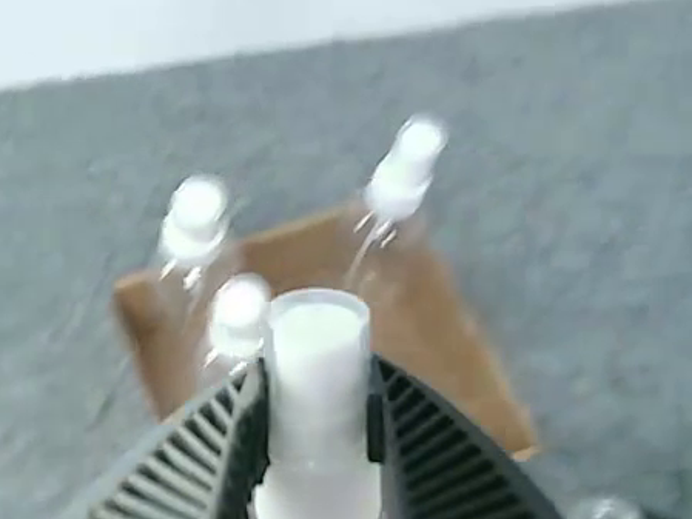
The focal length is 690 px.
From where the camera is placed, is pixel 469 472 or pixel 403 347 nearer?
pixel 469 472

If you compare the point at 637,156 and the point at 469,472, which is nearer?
the point at 469,472

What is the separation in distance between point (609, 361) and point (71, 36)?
1.406ft

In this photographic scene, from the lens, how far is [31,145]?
0.497m

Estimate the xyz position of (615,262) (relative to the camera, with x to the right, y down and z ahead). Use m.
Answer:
(0.174, 0.002, 0.449)

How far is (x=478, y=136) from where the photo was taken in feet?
1.609

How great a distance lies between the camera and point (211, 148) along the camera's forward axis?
0.498 metres

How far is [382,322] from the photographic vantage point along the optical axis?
0.408 metres

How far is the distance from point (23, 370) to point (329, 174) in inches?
8.97

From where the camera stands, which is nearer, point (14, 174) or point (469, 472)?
point (469, 472)

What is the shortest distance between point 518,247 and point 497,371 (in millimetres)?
110

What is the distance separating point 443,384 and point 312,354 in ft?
0.906

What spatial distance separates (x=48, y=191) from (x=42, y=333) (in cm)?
10.8

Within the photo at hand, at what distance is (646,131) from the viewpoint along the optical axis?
0.512 m

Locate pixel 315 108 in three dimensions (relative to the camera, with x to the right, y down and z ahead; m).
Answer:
(-0.022, -0.110, 0.516)

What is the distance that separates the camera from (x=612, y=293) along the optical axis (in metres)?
0.436

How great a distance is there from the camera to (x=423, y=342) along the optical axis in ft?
1.302

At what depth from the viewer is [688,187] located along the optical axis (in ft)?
1.615

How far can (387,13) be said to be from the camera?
1.770 feet

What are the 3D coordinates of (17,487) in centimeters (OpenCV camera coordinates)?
(-17.5, 12.2, 36.8)

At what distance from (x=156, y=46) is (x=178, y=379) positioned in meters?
0.270
